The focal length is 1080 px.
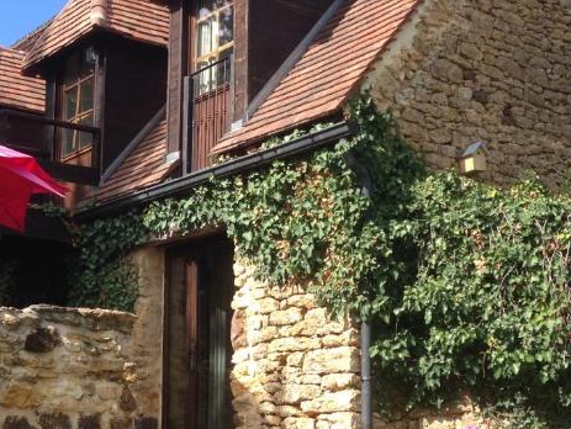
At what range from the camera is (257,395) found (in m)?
9.71

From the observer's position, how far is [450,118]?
10.3m

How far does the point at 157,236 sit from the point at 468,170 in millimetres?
3311

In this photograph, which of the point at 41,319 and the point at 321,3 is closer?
the point at 41,319

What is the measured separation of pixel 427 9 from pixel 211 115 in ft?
8.10

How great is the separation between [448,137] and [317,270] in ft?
6.32

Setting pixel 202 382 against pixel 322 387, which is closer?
pixel 322 387

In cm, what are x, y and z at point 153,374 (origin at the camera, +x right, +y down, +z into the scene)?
(-139, 168, 1123)

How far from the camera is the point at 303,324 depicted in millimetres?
9513

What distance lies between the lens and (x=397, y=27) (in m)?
9.96

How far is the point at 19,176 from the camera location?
855 centimetres

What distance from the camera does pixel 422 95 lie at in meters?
10.2

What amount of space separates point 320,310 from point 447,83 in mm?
2615

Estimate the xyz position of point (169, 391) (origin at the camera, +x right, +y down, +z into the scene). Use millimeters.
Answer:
(-1221, 1863, 11213)

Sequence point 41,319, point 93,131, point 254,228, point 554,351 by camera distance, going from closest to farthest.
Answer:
point 41,319
point 554,351
point 254,228
point 93,131

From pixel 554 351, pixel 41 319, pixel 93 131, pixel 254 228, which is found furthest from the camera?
pixel 93 131

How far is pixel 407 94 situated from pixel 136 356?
3891mm

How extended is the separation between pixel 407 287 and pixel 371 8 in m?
3.26

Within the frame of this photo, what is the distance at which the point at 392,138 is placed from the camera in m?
9.70

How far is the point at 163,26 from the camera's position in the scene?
1347 cm

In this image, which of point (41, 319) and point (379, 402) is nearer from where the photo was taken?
point (41, 319)

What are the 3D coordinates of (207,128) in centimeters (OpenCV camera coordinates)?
(-81, -89, 1126)

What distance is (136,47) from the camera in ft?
43.4
